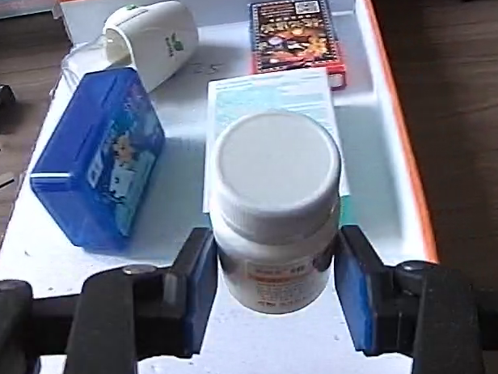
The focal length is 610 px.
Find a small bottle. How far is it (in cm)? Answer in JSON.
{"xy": [274, 200], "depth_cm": 11.3}
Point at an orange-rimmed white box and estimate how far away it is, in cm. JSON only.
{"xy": [256, 360], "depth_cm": 24.9}
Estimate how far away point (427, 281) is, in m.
0.09
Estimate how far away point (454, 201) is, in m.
0.30
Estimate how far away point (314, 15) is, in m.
0.41
